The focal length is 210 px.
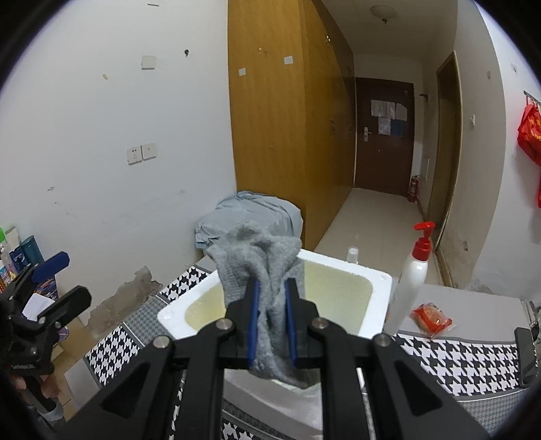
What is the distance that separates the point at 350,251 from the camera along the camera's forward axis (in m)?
0.306

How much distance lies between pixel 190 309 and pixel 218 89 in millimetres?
1496

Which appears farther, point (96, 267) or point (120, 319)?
point (120, 319)

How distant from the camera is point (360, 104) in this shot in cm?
281.4

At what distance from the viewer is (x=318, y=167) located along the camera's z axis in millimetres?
1516

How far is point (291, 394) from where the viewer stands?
3.97 inches

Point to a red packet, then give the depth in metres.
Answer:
(431, 320), 0.263 metres

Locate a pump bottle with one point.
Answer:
[414, 274]

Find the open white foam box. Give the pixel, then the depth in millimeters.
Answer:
(379, 281), 191 millimeters

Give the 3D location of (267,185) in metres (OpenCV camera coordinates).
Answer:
(-0.025, -0.327, 1.497)

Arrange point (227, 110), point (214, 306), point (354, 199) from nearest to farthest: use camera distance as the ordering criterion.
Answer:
point (214, 306), point (227, 110), point (354, 199)

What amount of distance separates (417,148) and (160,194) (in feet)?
12.015

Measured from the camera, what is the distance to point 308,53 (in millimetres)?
986

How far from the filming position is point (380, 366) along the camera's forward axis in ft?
0.169

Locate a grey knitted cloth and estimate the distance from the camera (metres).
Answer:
(264, 257), 0.130 metres

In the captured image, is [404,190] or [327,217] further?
[404,190]

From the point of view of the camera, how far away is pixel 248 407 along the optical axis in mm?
145

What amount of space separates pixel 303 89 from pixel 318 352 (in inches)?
53.09

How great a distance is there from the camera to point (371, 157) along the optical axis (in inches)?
124.03

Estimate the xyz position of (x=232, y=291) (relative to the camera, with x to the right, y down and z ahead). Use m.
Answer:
(-0.024, 0.039, 0.126)

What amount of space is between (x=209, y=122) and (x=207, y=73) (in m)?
0.371
